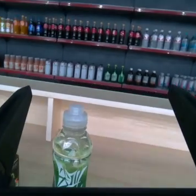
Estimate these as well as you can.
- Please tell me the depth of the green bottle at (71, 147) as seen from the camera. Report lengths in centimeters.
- 24.3 centimeters
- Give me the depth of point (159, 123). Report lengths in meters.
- 0.622 meters
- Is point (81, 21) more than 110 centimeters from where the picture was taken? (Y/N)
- Y
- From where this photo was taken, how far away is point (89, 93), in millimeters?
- 584 millimeters
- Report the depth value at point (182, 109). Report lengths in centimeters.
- 11.0 centimeters
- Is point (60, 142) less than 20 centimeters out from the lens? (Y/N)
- N
